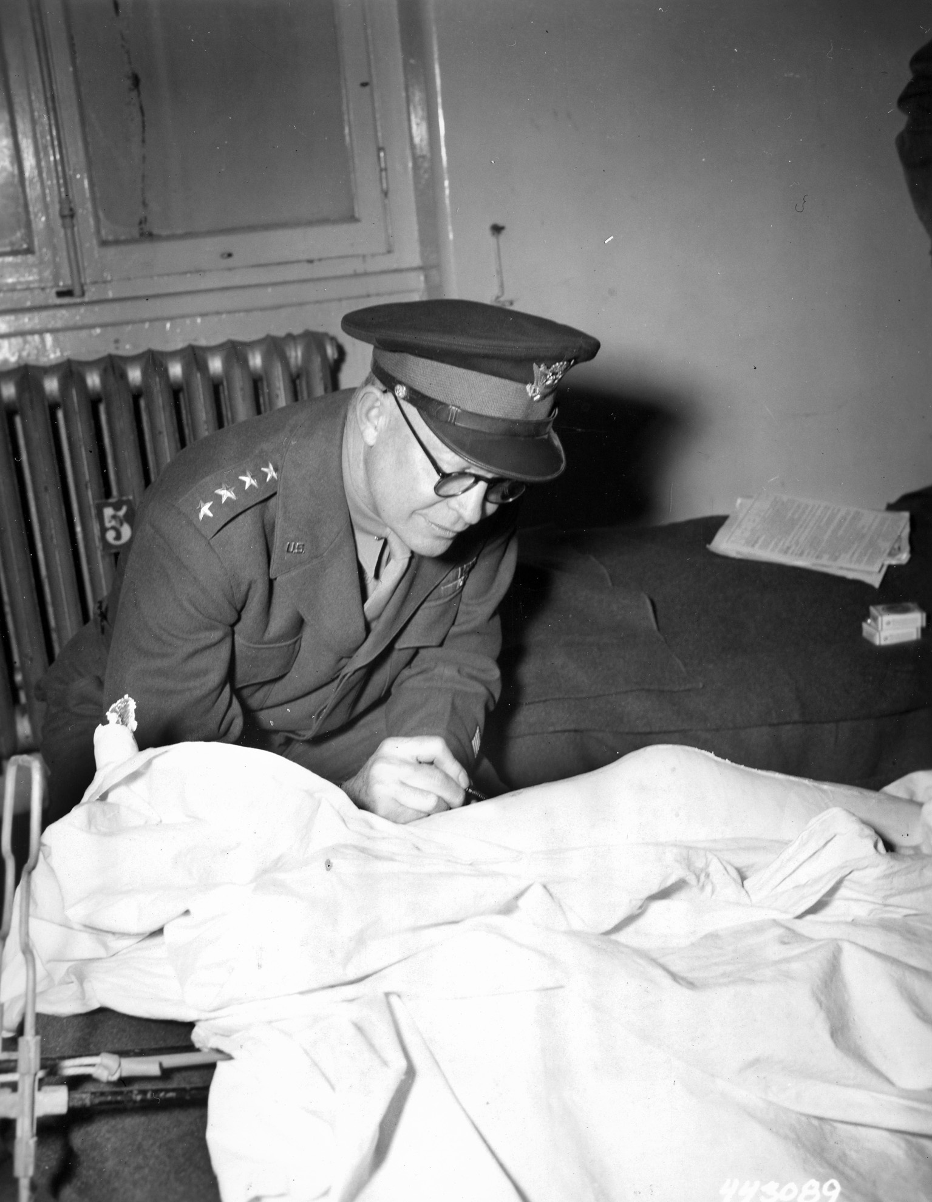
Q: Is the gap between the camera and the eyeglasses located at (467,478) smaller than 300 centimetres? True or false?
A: True
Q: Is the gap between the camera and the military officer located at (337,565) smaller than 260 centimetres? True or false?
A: True
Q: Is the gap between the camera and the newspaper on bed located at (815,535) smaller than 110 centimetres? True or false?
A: False
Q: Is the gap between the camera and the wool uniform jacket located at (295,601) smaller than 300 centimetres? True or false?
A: True
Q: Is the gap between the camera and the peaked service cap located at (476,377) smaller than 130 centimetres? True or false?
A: False
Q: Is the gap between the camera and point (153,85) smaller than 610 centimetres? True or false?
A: True
